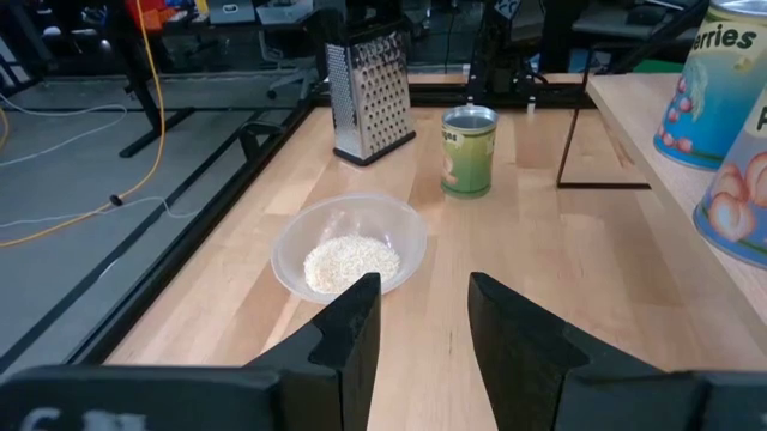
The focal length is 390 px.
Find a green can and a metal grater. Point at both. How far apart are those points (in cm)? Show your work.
Green can: pixel (470, 121), depth ~ 48.1 cm
Metal grater: pixel (366, 64), depth ~ 52.4 cm
Offset in the image plane ~ 15.9 cm
Depth offset = 52.4 - 48.1 = 4.3 cm
Distance = sqrt(offset in the image plane**2 + depth offset**2) = sqrt(15.9**2 + 4.3**2) = 16.5 cm
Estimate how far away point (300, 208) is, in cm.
52.2
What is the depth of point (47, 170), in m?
2.557
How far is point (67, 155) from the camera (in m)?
2.726
